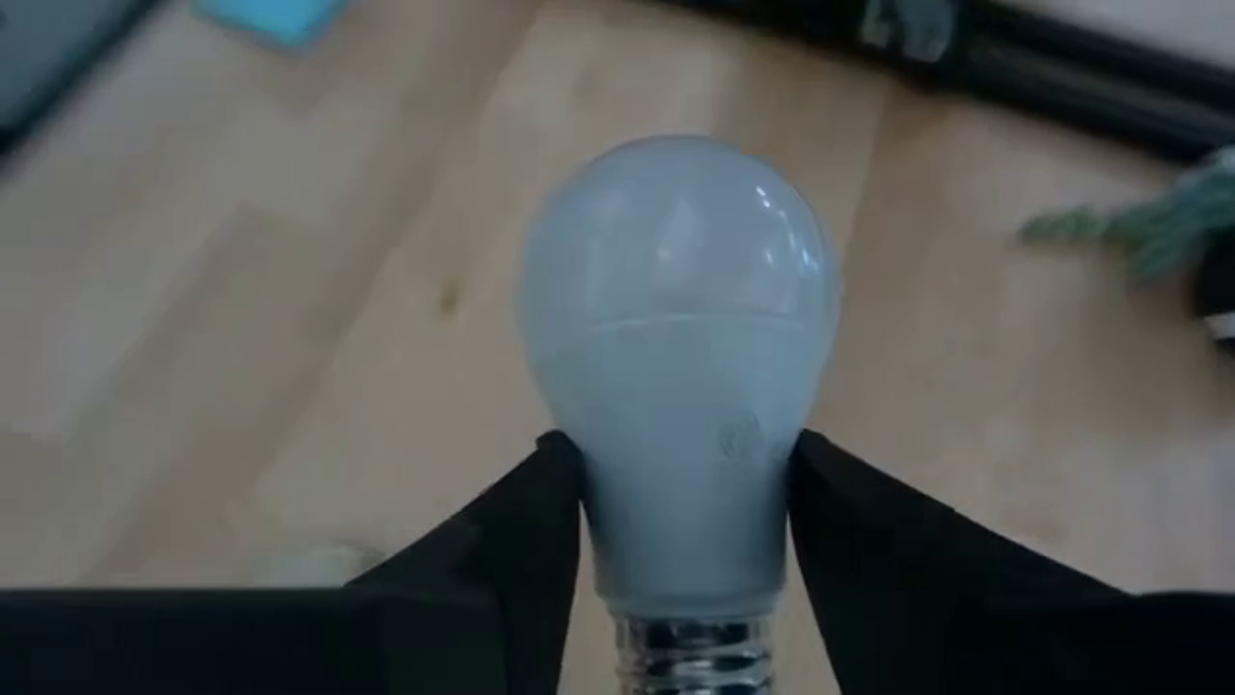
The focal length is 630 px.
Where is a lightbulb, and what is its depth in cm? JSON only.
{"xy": [680, 292], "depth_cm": 9.0}
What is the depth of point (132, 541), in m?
0.251
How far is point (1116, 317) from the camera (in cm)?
32.4
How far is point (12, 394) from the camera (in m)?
0.271
